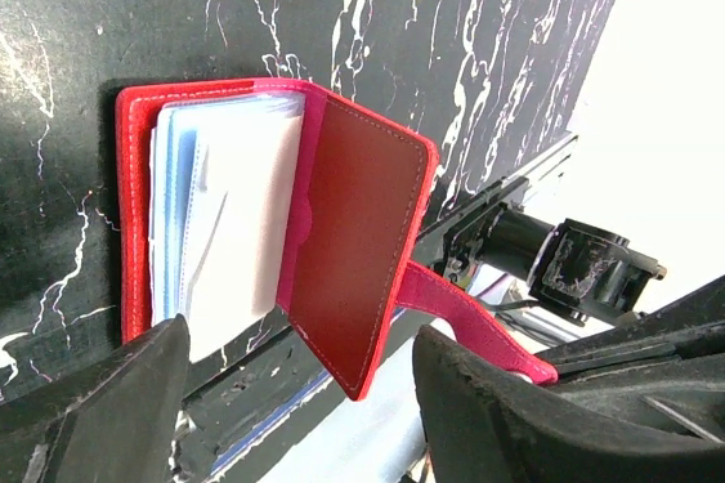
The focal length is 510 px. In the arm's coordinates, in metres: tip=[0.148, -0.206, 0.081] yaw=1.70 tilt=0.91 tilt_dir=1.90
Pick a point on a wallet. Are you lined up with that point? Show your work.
Wallet: pixel (291, 202)
Going straight down, the gripper lands at: (179, 253)
Offset right in the picture ≈ 0.057 m
Offset up in the picture ≈ -0.008 m (as if seen from straight overhead; perspective puts the point's pixel above the landing spot)
Picture right, in the arm's axes = (cos(yaw), sin(yaw)) = (cos(1.70), sin(1.70)) = (-0.129, 0.992)
Picture up, in the arm's axes = (-sin(yaw), cos(yaw)) = (-0.992, -0.129)
Move = offset right × picture right + offset up × picture up = 0.057 × (-0.129, 0.992) + (-0.008) × (-0.992, -0.129) = (0.001, 0.058) m
Target = tip + move = (0.148, -0.206) + (0.001, 0.058) = (0.149, -0.148) m
Length of the move = √(0.001² + 0.058²) = 0.058 m
Lined up (within 0.02 m)? 0.058 ≥ 0.02, so no
